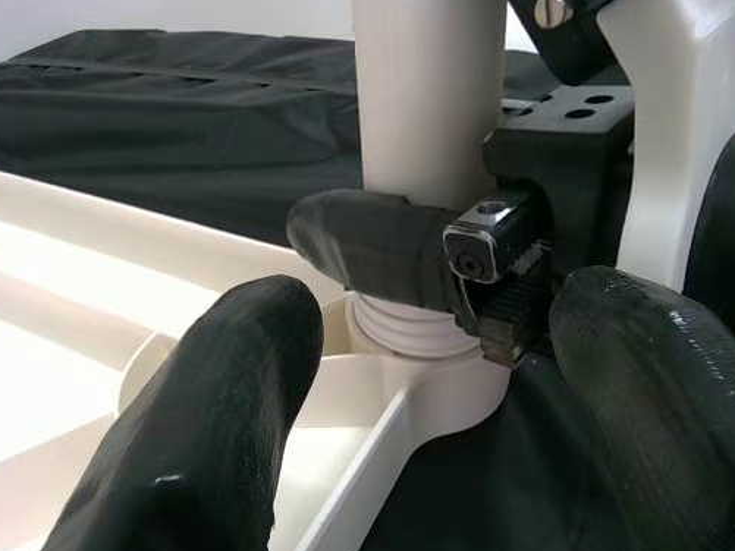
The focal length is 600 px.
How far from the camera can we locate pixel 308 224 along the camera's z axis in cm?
16.1

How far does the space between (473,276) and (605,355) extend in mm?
41

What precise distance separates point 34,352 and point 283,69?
0.33m

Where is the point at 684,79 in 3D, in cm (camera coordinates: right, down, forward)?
(5.0, -3.1, 9.2)

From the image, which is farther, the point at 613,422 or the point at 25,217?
the point at 25,217

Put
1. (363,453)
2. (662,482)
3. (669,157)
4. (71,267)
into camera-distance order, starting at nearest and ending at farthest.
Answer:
(662,482) < (669,157) < (363,453) < (71,267)

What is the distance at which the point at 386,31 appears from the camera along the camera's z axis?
13.4 centimetres

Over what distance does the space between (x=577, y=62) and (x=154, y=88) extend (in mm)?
407

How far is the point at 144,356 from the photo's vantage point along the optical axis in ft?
0.66

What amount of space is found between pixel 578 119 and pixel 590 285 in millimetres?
43

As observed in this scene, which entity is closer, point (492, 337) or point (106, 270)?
point (492, 337)

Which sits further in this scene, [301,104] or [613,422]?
[301,104]

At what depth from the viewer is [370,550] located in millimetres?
162

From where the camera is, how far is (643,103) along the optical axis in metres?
0.10

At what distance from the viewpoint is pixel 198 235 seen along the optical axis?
0.23 meters

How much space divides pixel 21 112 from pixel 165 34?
0.22 m

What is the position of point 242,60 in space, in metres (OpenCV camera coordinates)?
(-0.105, -0.181, 0.504)

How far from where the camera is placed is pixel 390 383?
0.571 feet

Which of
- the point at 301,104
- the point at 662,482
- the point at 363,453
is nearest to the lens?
the point at 662,482

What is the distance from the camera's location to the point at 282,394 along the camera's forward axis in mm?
80

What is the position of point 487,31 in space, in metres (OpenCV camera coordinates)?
(0.027, -0.055, 0.134)

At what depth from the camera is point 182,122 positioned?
389mm

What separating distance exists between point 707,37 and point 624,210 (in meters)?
0.03
